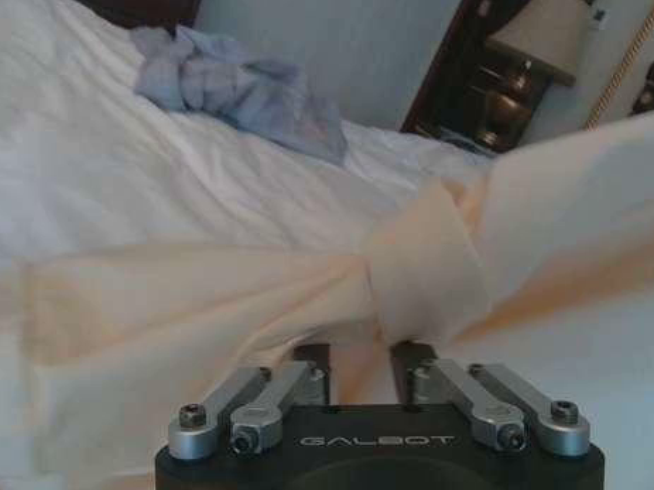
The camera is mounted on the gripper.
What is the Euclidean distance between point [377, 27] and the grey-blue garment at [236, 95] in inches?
107.8 inches
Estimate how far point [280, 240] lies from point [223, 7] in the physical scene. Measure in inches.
114.2 inches
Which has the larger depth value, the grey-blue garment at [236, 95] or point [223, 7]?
point [223, 7]
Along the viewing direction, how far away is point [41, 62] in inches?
32.6 inches
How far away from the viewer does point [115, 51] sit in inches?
42.8 inches
